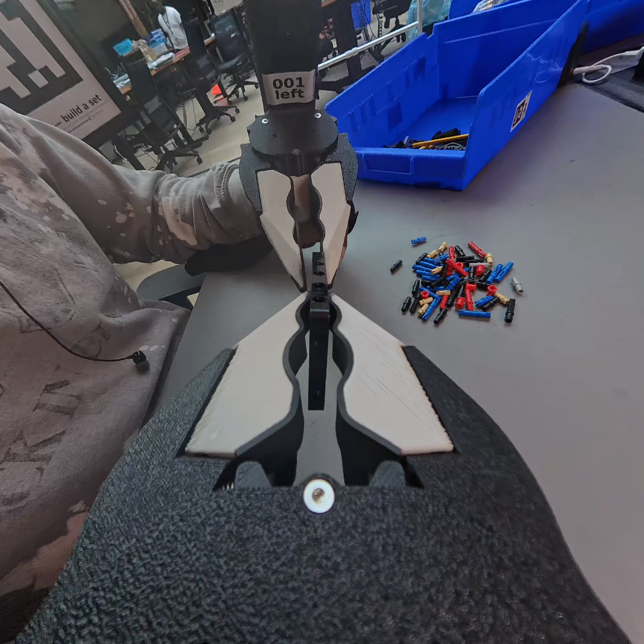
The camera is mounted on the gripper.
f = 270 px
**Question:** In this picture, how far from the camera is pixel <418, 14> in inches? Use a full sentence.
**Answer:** From the lens, pixel <418, 14> is about 69.0 inches away.

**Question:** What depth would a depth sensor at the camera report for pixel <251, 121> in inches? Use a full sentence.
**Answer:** By my estimate, pixel <251, 121> is 141.7 inches from the camera.

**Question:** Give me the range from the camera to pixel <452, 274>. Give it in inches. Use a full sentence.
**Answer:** The range from the camera to pixel <452, 274> is 10.1 inches.

